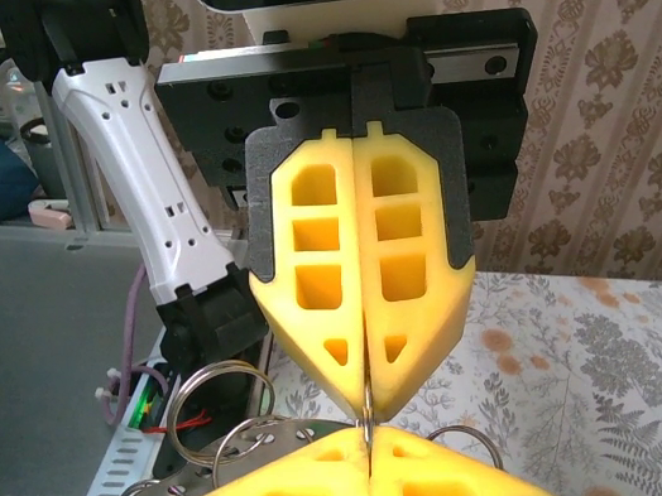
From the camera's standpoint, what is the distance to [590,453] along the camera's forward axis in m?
0.46

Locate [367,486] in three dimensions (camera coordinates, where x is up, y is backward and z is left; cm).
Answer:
(-3.3, -6.7, -0.5)

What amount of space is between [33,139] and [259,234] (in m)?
0.80

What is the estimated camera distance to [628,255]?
77.1cm

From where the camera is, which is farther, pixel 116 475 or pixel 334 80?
pixel 116 475

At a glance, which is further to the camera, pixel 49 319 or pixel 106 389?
pixel 49 319

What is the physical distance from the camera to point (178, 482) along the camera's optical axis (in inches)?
16.57

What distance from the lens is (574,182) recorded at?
706 mm

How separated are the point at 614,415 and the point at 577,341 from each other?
4.44 inches

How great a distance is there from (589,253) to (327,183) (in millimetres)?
775

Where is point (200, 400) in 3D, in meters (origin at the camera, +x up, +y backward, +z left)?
(-0.143, -0.465, 0.122)

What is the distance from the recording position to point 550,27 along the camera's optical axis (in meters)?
0.59

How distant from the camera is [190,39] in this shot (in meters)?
0.63

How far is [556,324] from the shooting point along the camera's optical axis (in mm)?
616

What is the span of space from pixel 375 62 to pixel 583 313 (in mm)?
621

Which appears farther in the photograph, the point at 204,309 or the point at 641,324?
the point at 641,324

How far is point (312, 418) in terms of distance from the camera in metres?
0.48

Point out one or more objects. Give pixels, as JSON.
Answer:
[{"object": "ring", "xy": [367, 407]}]
